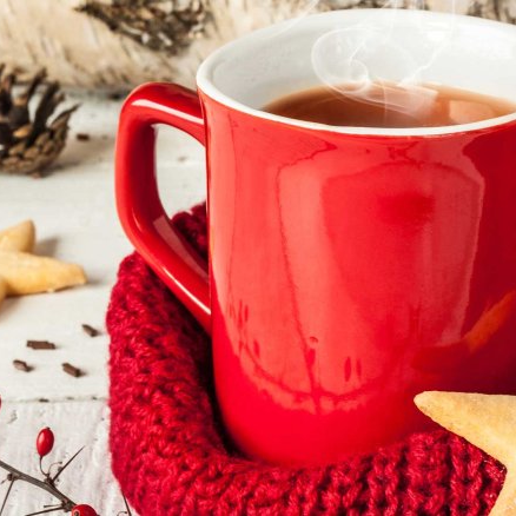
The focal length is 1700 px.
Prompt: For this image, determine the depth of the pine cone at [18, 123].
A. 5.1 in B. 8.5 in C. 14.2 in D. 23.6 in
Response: D. 23.6 in

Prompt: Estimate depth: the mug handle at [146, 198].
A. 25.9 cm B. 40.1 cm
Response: B. 40.1 cm

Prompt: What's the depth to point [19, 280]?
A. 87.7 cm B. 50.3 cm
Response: B. 50.3 cm

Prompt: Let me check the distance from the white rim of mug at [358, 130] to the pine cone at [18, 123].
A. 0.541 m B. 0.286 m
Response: B. 0.286 m

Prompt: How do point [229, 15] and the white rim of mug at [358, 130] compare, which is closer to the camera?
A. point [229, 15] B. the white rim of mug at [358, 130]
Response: B. the white rim of mug at [358, 130]

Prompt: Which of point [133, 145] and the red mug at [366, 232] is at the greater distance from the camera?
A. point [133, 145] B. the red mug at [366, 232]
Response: A. point [133, 145]

